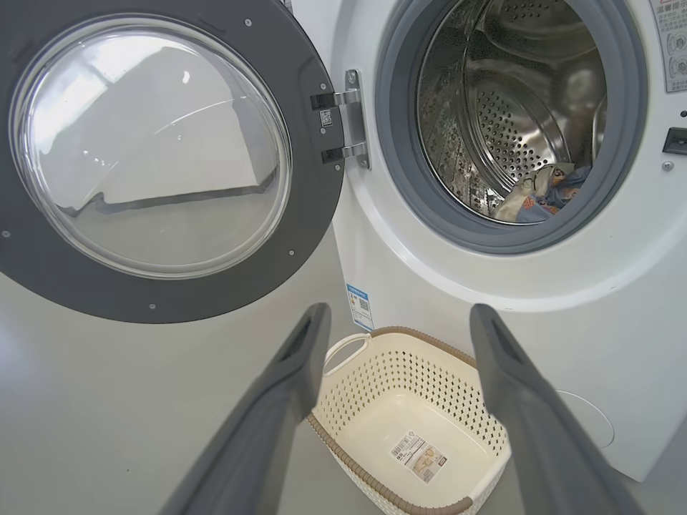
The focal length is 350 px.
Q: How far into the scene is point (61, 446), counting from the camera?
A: around 65.6 cm
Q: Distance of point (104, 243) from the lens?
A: around 41.5 cm
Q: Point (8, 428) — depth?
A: around 71.9 cm
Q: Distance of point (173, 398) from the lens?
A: around 70.9 cm
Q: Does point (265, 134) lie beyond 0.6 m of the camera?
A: no
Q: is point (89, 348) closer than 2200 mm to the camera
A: yes
